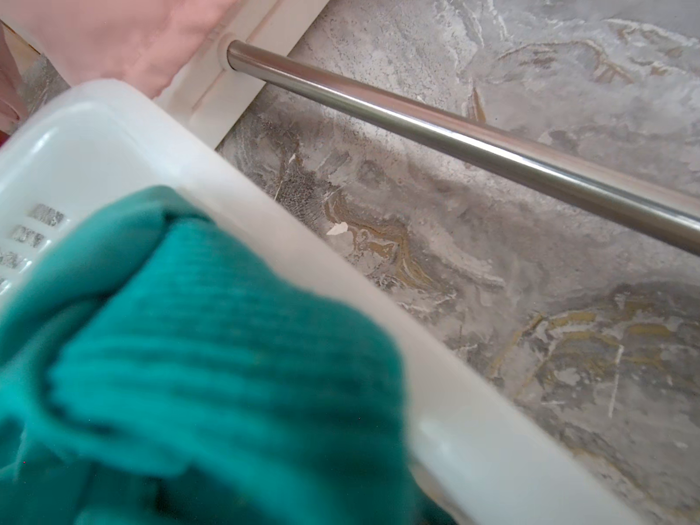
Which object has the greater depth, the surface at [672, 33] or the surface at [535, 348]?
The surface at [672, 33]

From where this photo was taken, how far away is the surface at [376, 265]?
15.5cm

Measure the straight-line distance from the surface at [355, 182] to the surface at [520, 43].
11.8cm

